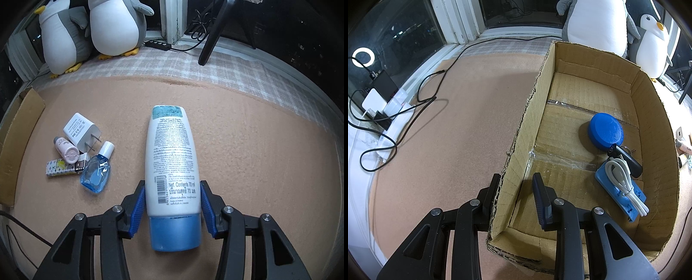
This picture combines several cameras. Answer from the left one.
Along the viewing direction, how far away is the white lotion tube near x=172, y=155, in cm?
10.6 centimetres.
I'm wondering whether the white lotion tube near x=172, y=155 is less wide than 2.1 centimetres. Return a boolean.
False
